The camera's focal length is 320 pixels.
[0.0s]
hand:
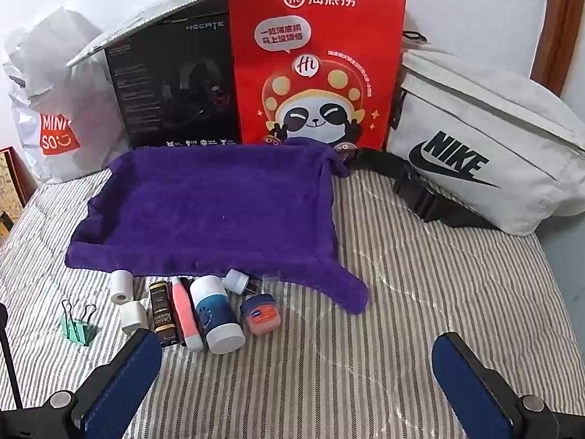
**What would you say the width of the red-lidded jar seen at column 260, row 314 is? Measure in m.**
Around 0.037m.

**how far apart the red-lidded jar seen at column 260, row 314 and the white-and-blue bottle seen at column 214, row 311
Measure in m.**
Around 0.046m.

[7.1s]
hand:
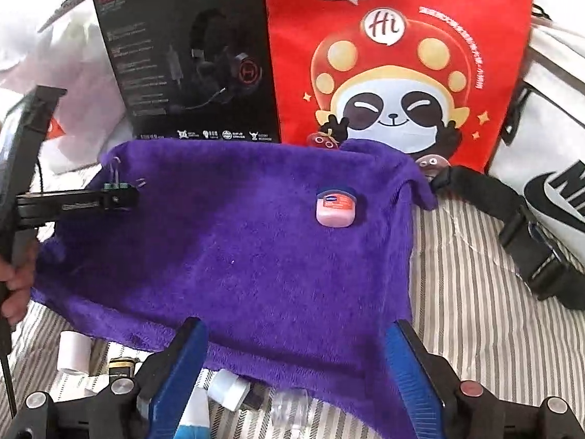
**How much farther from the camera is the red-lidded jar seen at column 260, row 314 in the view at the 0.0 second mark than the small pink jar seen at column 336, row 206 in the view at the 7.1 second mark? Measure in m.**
0.042m.

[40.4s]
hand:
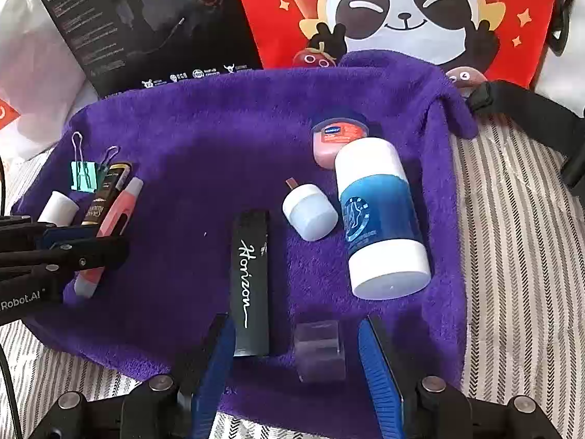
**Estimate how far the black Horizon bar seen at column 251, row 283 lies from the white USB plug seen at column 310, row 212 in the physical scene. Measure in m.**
Around 0.045m.

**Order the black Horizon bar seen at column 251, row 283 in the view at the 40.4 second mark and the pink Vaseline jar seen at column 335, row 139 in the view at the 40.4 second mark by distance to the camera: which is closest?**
The black Horizon bar.

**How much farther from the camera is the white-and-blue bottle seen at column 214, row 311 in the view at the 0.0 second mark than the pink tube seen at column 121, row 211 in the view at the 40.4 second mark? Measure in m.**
0.103m.

